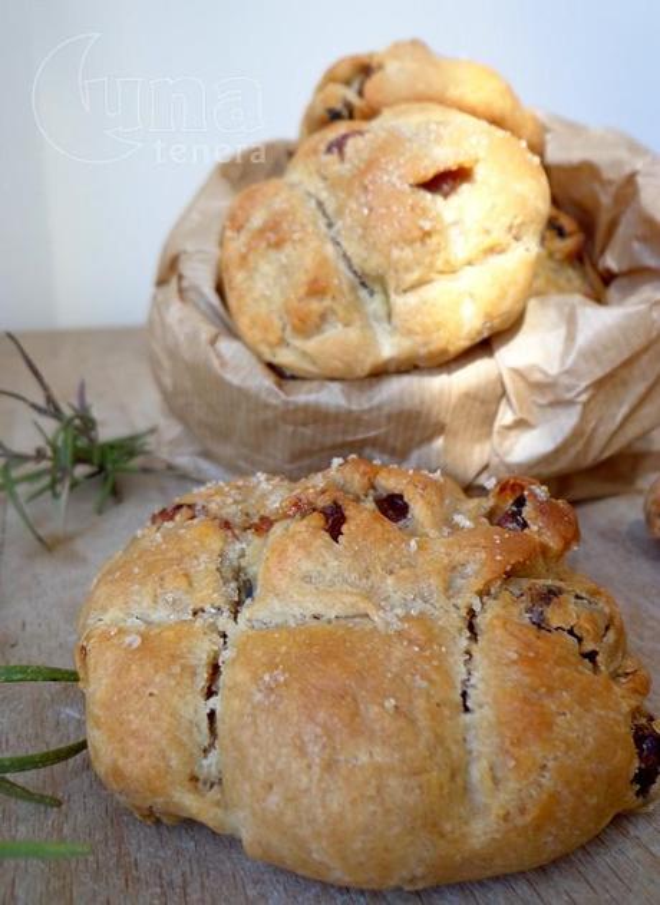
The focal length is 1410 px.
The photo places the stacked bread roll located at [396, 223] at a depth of 33.8 centimetres.
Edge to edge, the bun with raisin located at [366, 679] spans 10.9 centimetres.
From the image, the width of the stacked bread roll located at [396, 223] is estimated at 9.0 centimetres.
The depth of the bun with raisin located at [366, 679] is 26.0 centimetres.
